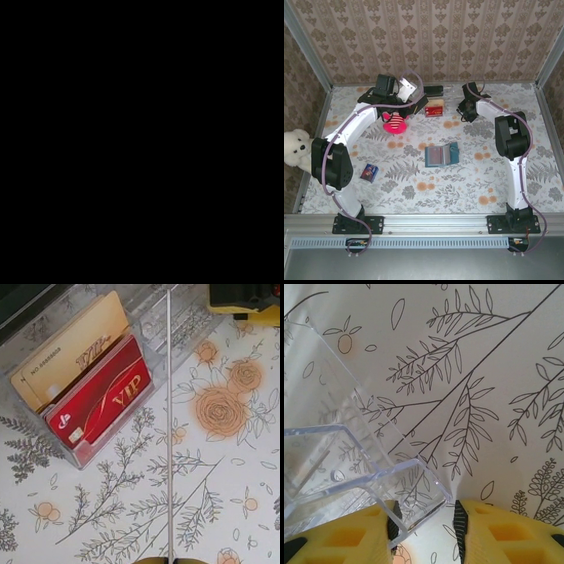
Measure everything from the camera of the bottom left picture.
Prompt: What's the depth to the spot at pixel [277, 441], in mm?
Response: 315 mm

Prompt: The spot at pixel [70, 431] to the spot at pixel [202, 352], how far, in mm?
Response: 140 mm

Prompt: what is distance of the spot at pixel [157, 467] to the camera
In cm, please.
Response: 30.0 cm

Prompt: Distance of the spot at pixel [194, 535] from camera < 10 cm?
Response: No

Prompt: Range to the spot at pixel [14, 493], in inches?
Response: 11.3 in

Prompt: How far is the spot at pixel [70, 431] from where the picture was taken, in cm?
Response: 26.9 cm

